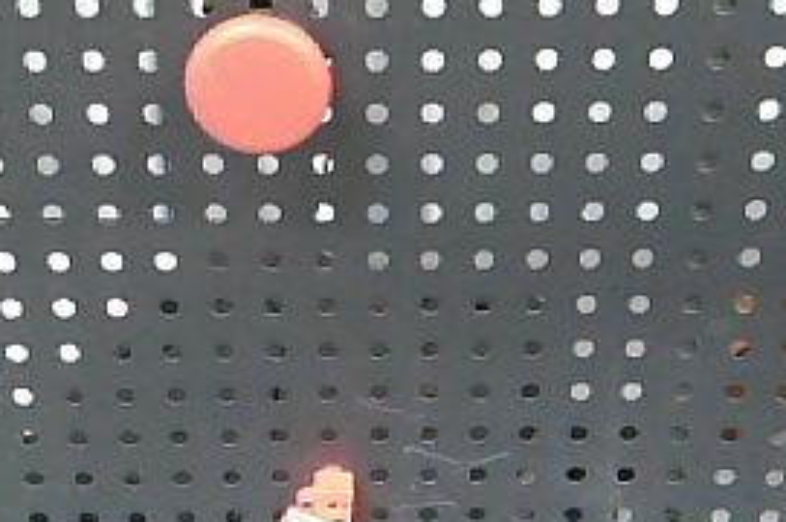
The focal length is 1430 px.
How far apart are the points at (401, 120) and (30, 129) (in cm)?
10.5
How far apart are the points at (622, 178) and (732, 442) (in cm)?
10.0
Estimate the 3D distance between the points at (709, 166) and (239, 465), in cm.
17.4
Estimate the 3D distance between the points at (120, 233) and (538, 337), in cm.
13.0
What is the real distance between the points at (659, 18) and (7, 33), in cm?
17.9
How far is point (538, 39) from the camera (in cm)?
39.3
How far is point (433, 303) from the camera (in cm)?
43.1
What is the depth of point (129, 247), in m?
0.42
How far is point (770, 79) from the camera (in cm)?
39.9
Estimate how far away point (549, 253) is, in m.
0.42
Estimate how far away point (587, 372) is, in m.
0.44
